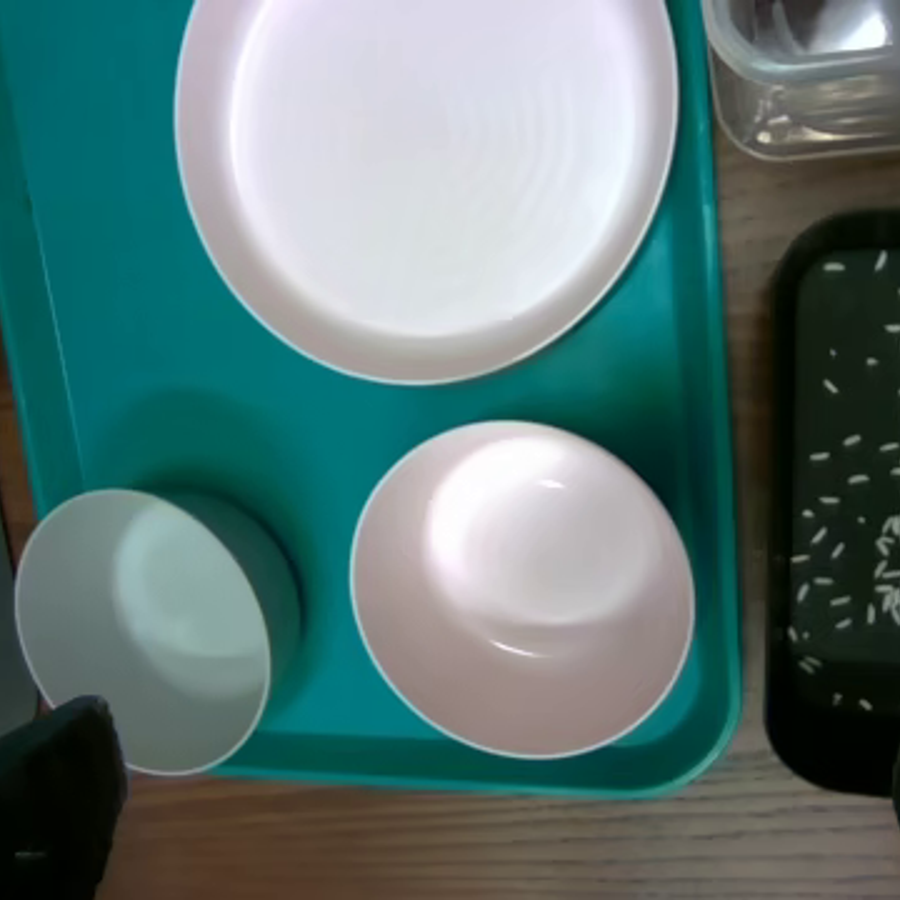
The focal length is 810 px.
Does the plate at (426,138) appear on the right-hand side relative to the gripper? Answer yes or no.
no

What distance lies between the bowl at (521,563) and the tips of the gripper? [cm]
About 21.5 cm.

In the gripper's own frame, where vertically is the plate at (426,138) compared with the gripper's line of pointing? [cm]
About 5.1 cm up.

what is distance of the plate at (426,138) to the camera
[cm]
That's 29.9 cm.

